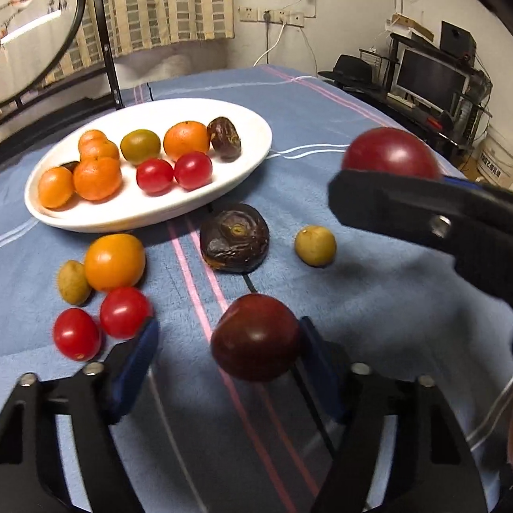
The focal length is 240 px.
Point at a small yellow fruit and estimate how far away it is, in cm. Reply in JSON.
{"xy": [314, 244], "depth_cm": 13.9}
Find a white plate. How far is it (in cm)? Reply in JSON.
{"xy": [178, 109], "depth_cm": 27.8}
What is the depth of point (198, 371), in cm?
11.5
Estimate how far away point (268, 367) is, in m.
0.090
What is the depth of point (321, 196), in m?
0.187
